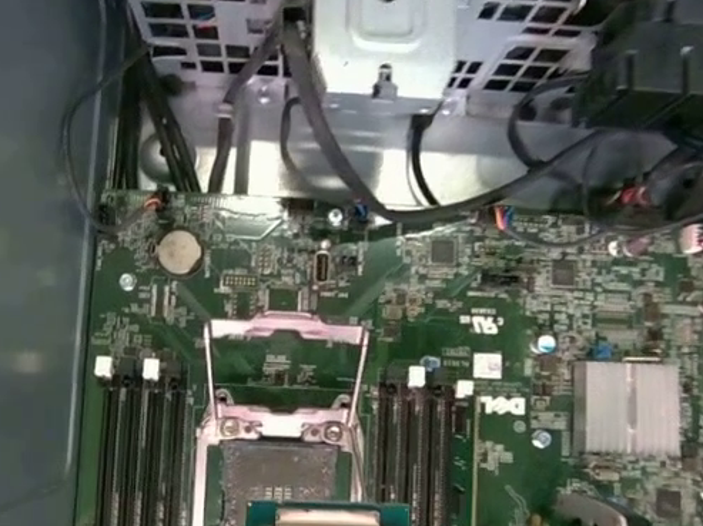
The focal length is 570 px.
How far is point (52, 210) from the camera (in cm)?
21.6
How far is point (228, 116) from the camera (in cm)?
28.1
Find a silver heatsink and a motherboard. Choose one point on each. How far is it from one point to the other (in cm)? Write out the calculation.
Silver heatsink: pixel (626, 401), depth ≈ 25.2 cm
Motherboard: pixel (502, 387), depth ≈ 26.2 cm
Gap in the image plane ≈ 5.3 cm
Depth gap = 26.2 − 25.2 = 1.0 cm
Straight-line distance = √(gap in the image plane² + depth gap²) = √(5.3² + 1.0²) = 5.4 cm
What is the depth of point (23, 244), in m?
0.193
